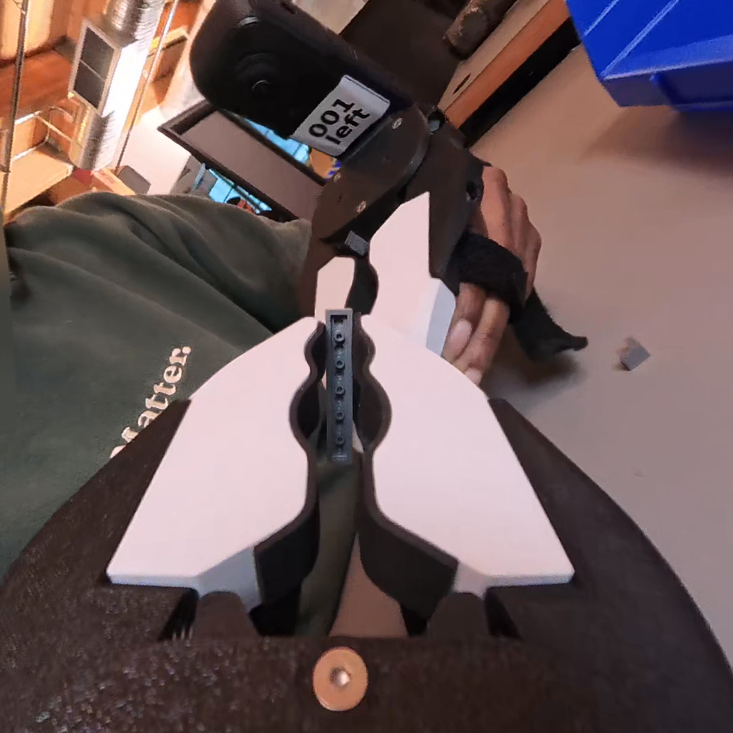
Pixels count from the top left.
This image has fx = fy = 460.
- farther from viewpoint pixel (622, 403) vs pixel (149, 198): pixel (149, 198)
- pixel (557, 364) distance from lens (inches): 9.7
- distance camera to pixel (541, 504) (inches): 3.0
